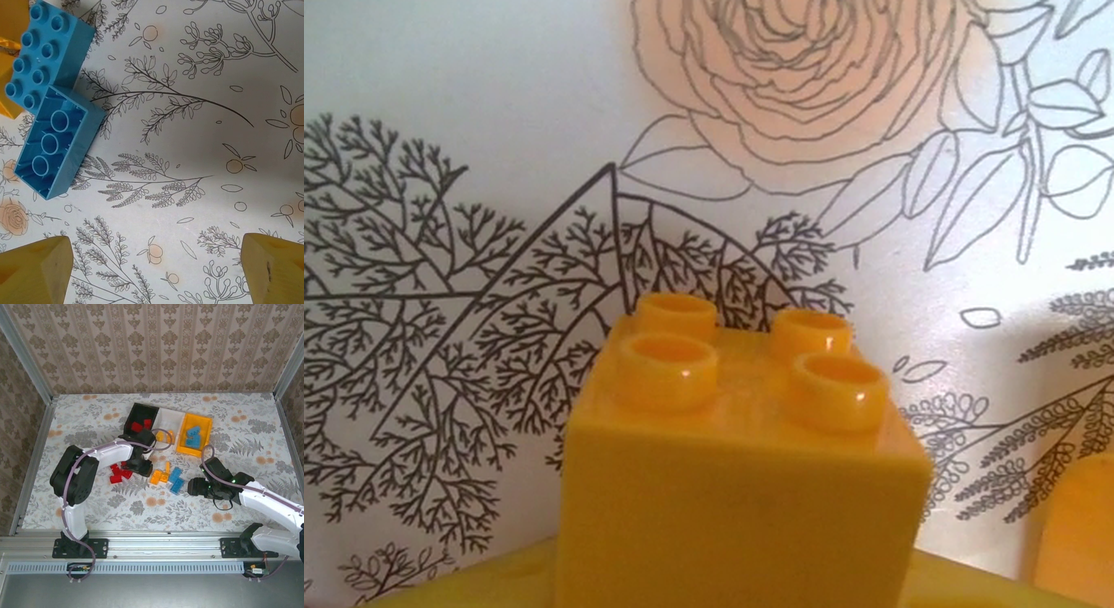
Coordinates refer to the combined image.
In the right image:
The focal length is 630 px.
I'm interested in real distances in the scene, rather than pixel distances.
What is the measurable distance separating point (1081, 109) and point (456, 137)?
0.250 feet

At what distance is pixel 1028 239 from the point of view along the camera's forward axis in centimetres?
8.3

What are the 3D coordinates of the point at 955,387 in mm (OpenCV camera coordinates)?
(34, 12, 88)

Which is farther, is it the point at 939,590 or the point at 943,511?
the point at 943,511

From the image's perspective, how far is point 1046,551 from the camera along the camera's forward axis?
0.289 ft

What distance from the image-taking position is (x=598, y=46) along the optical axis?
7.4cm

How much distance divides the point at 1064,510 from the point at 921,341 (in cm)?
2.9

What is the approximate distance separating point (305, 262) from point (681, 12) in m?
0.055

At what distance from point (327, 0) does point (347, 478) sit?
2.41 inches

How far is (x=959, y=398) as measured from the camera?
0.088m

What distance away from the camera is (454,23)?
0.072 metres

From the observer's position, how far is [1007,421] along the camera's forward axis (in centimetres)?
9.0

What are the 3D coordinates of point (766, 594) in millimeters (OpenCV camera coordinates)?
(5, 28, 59)

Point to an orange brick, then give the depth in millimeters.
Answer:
(739,523), 57 millimeters

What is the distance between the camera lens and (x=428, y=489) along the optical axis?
88 mm

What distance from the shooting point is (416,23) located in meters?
0.072
